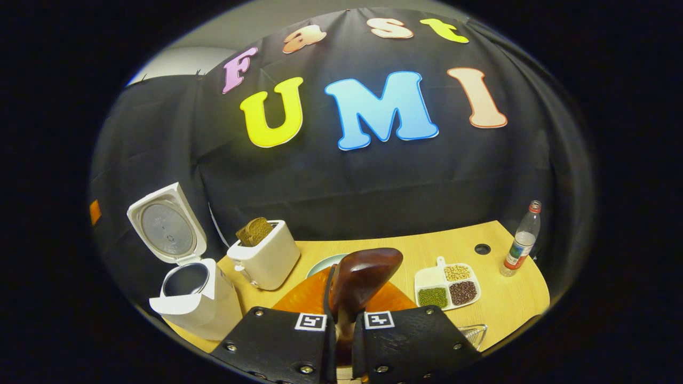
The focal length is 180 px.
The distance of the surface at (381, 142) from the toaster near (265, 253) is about 501mm.
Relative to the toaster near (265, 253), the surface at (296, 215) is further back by 279mm.
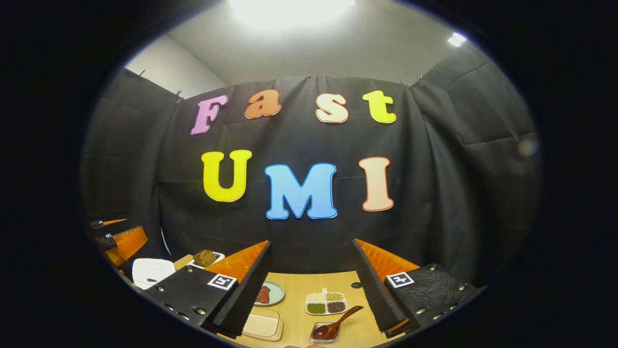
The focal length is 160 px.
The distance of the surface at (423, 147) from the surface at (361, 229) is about 622mm.
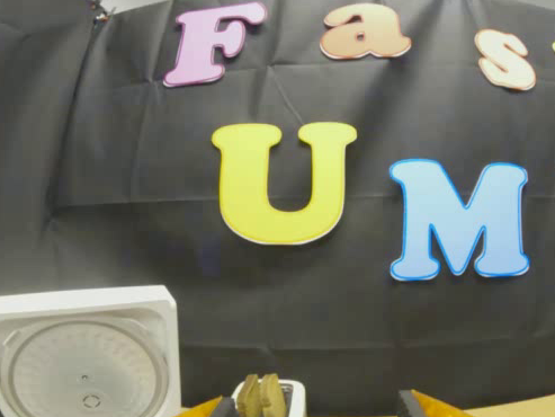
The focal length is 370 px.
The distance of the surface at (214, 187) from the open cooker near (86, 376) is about 619mm.
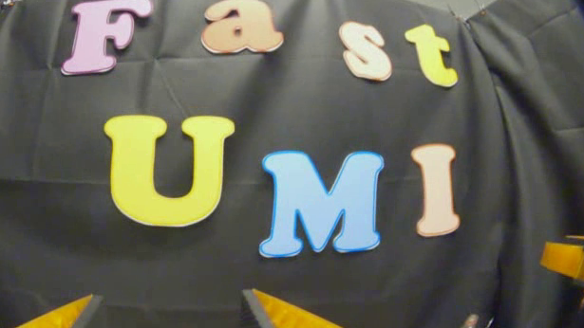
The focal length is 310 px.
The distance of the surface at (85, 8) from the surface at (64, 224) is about 697mm.
